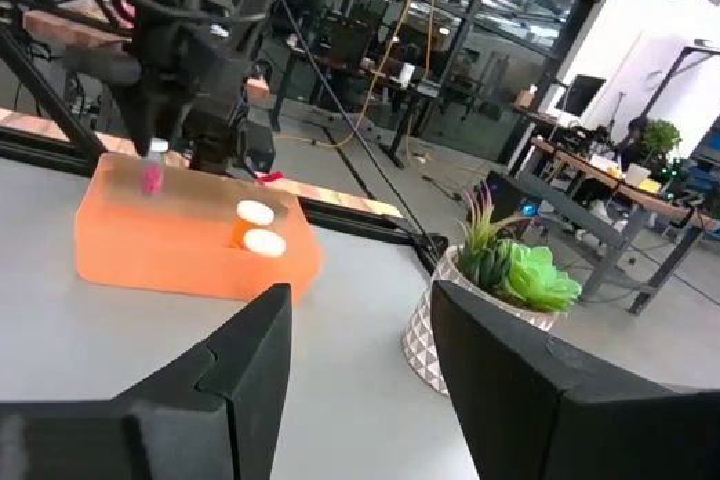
**How much does the wrist need to advance for the fingertips to be even with the orange bin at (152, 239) (cm)? Just the number.**
29.7

**In this wrist-cam shot, is the orange bin right of the fingers? True or false?**
false

**How much lateral travel brings the tool tip in line with the white round cap at (262, 240) (cm)?**
8.2 left

